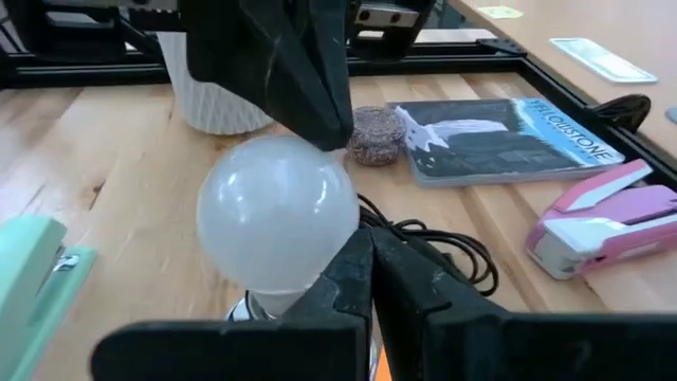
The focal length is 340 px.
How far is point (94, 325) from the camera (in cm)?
21.7
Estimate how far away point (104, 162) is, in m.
0.334
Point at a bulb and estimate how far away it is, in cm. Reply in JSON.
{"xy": [278, 206], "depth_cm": 10.8}
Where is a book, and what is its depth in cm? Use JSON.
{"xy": [485, 141], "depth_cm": 37.0}
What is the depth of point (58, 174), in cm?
32.0
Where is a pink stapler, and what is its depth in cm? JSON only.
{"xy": [607, 223], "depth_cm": 25.4}
